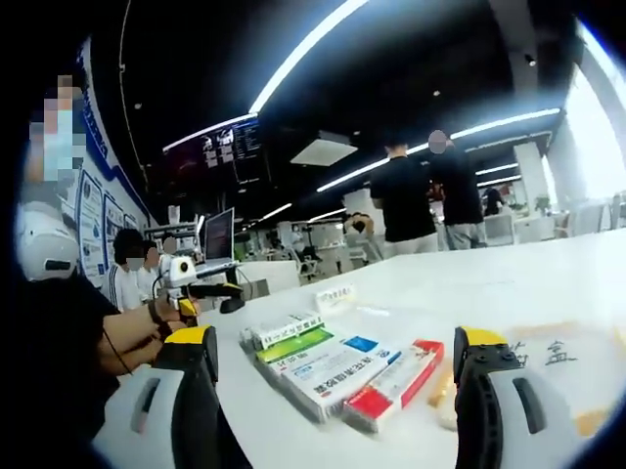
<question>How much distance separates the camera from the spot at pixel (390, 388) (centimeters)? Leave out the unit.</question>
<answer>15.6</answer>
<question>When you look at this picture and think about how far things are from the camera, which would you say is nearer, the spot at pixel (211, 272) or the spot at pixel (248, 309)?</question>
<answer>spot at pixel (248, 309)</answer>
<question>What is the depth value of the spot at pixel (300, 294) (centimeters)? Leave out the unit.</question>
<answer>72.4</answer>
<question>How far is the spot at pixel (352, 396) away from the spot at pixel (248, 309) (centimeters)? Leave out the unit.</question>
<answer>52.8</answer>
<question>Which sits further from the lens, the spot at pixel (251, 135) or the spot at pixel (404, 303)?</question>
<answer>spot at pixel (251, 135)</answer>
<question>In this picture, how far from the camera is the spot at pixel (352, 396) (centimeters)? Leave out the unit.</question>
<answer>15.5</answer>
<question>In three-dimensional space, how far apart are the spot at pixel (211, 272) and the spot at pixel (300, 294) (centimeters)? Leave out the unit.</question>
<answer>37.7</answer>
